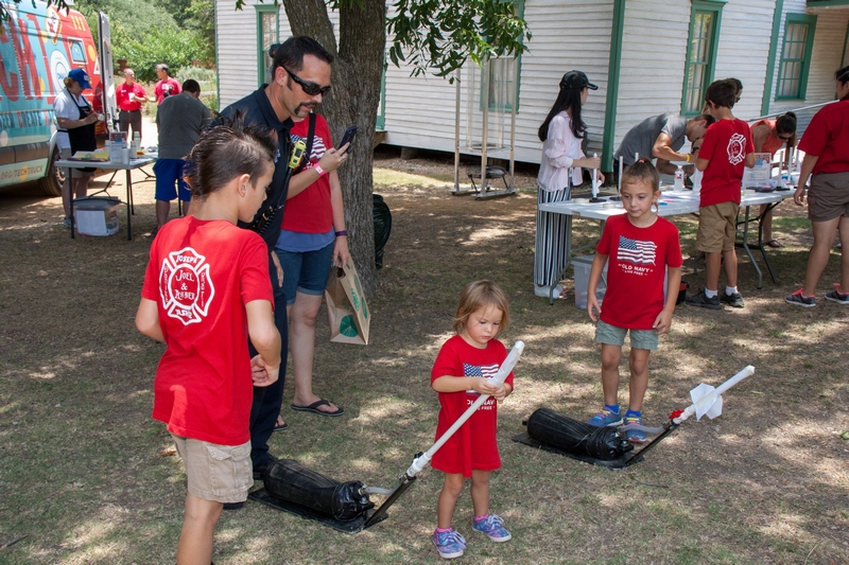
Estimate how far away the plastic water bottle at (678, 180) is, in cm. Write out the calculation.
Edges: (679, 166), (678, 191)
True size ≈ 23.4 cm
Size in pixels = √((679 − 678)² + (191 − 166)²) = 25 px
Focal length ≈ 760 px
Distance = focal length × true size ÷ size in pixels = 760 × 23.4 ÷ 25 = 711.4 cm
